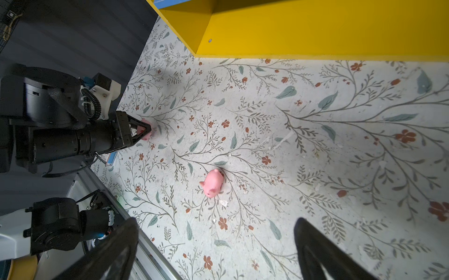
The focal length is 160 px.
Give me the width of the pink pig at [211, 185], please. Measure in cm. -> 4.1 cm
